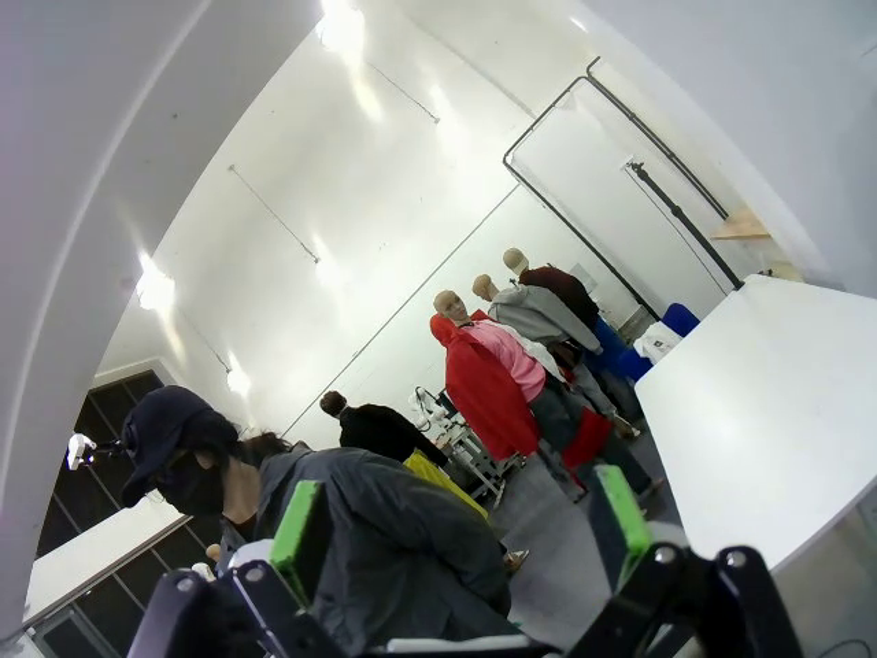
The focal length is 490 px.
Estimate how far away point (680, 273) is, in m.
3.25
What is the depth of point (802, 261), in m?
1.17
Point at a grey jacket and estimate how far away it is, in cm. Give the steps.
Location: (530, 309)
Opposite edges: (497, 293), (599, 344)
Apparent size = sqrt((599 - 497)^2 + (344 - 293)^2) = 114 px
True size: about 77.1 cm
Depth = focal length * true size / apparent size = 490 * 77.1 / 114 = 331.4 cm
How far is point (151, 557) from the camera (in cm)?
616.2
